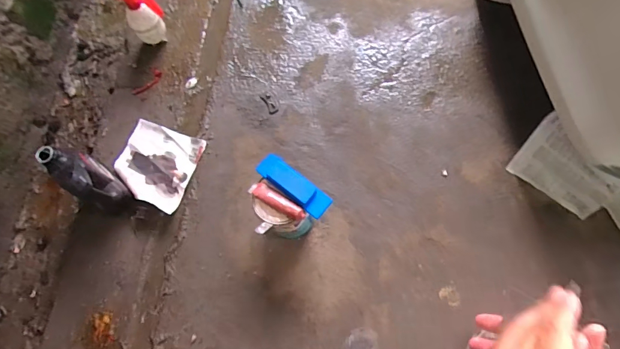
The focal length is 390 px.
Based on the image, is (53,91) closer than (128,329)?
No

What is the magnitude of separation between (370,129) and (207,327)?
2.737 feet

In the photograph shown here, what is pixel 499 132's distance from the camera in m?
1.29

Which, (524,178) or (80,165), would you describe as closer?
(80,165)

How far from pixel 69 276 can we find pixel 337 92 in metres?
1.08

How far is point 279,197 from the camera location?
1.06 meters

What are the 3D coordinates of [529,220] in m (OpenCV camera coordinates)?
(0.693, 0.145, 1.225)

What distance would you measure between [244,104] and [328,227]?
1.703 feet

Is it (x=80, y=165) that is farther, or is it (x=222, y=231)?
(x=222, y=231)

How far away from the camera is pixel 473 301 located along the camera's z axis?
1182 millimetres

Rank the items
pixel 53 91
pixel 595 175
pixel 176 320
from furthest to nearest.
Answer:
1. pixel 53 91
2. pixel 176 320
3. pixel 595 175

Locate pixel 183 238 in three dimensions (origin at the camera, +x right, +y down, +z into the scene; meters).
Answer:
(-0.411, 0.209, 1.260)

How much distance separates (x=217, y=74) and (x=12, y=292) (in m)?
0.99

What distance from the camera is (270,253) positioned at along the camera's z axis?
1.24 metres

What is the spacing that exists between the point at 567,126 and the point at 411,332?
0.71m

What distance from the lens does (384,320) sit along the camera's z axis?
3.856 ft

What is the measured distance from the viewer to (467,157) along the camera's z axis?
1273 mm

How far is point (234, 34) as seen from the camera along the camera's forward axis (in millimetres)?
1409

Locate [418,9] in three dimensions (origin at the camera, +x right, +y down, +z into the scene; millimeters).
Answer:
(400, -607, 1426)

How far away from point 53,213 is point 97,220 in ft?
0.58

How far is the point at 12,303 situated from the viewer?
1255 mm

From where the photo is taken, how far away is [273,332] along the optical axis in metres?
1.20

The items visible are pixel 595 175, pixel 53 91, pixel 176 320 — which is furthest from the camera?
pixel 53 91
